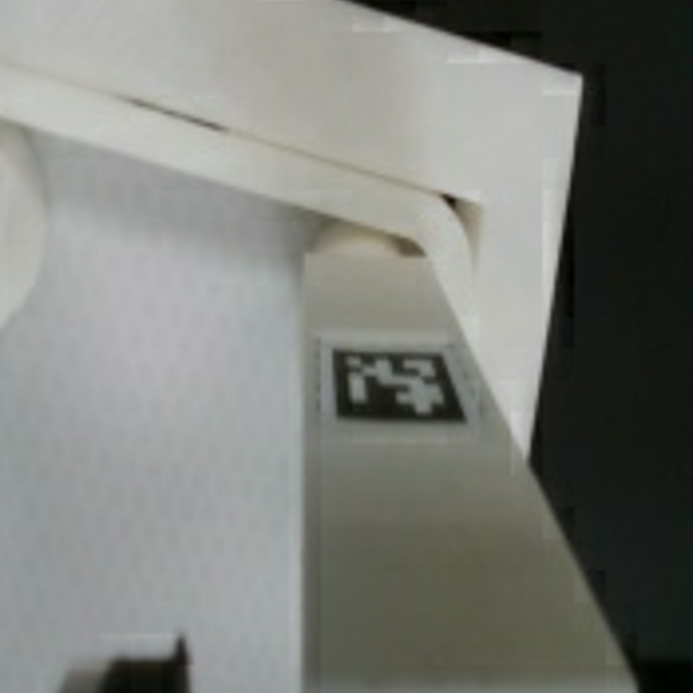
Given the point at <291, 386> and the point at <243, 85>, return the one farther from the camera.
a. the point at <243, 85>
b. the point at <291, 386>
b
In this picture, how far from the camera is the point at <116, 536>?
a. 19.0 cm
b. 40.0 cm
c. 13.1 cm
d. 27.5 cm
a
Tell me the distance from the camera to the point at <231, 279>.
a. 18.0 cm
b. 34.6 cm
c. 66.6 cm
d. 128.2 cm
a
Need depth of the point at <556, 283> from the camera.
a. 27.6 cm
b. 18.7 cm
b
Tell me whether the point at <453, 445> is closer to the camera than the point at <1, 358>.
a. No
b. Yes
b
